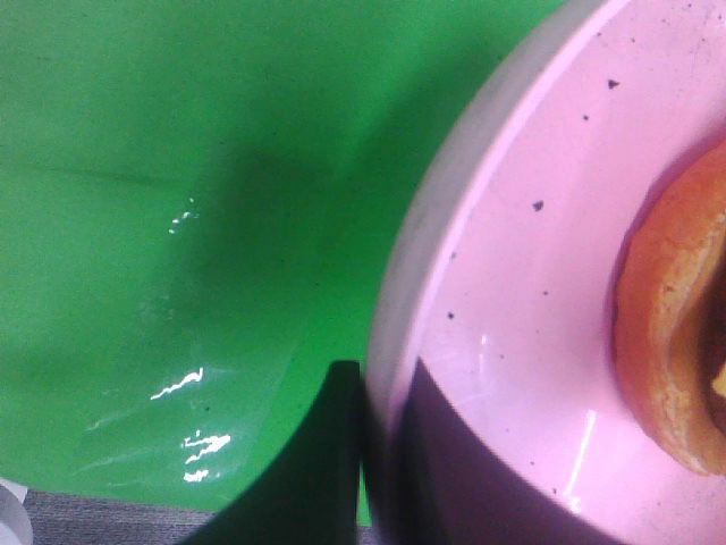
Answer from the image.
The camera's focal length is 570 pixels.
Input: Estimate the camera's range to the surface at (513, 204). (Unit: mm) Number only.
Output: 128
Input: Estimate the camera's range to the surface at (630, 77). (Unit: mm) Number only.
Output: 129
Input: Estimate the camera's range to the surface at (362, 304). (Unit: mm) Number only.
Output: 223
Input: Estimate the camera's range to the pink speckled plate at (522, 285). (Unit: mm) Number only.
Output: 136
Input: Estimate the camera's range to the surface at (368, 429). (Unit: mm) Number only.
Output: 99
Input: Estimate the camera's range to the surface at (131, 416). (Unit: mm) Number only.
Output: 195
